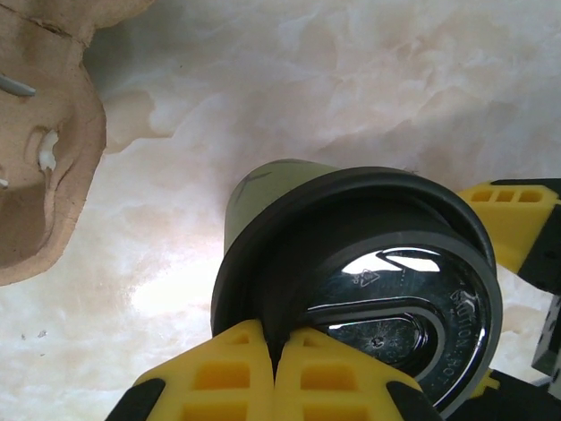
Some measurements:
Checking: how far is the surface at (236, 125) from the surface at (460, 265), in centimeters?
Around 13.0 centimeters.

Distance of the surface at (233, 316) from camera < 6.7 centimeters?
Nope.

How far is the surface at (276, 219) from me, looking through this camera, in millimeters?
Depth: 86 millimeters.

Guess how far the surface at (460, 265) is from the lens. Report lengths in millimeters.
91 millimeters from the camera.

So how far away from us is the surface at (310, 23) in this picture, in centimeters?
Estimated at 17.7 centimeters.

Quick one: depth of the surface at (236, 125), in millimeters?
The surface at (236, 125) sits about 184 millimeters away.

